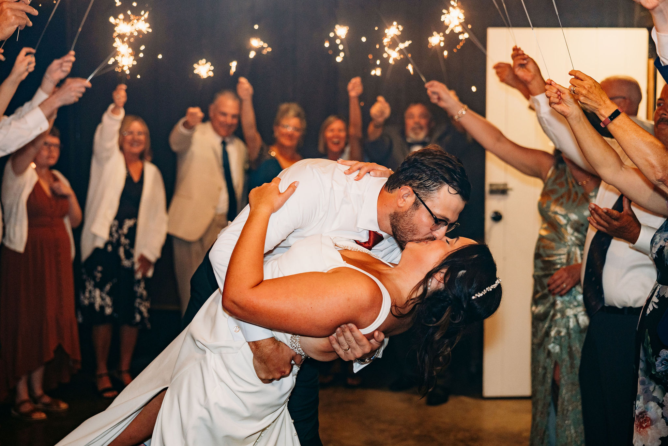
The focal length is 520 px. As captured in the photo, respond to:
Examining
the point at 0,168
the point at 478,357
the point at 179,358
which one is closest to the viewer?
the point at 179,358

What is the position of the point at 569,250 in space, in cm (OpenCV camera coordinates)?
(116, 14, 254)

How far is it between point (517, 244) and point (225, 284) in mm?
2482

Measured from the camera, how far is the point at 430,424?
2.94 metres

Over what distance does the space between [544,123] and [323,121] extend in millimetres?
1494

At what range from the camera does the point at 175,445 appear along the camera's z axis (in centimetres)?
146

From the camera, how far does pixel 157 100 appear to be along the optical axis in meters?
3.25

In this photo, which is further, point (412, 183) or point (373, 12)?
point (373, 12)

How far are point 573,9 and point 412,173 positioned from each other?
7.25 ft

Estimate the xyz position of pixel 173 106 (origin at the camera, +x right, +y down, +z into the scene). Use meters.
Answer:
(-1.02, -0.74, 3.29)

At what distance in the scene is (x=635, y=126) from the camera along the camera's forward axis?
165 cm

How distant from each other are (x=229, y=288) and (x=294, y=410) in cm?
66

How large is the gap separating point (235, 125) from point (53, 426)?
199 cm

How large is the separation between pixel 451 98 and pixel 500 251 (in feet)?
3.62

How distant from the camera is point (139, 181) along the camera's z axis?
323 centimetres

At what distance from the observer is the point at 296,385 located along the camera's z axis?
1.80 meters

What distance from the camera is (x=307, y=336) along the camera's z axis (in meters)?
1.38

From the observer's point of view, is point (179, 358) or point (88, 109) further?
point (88, 109)

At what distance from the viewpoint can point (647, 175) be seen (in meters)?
1.63

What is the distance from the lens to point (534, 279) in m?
2.62

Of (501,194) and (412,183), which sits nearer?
(412,183)

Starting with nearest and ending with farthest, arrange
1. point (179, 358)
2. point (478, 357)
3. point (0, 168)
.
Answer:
1. point (179, 358)
2. point (0, 168)
3. point (478, 357)

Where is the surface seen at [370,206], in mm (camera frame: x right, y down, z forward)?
(127, -57, 1802)
